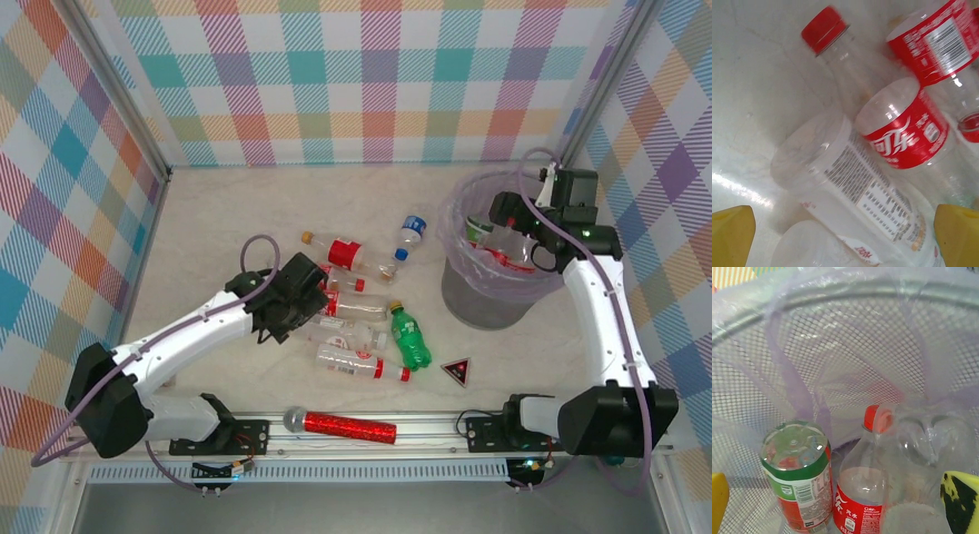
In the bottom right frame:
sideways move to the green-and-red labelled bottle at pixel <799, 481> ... 0.026 m to the left
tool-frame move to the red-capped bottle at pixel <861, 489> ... 0.027 m to the right, 0.092 m down, 0.080 m forward
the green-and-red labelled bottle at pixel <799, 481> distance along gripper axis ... 0.062 m
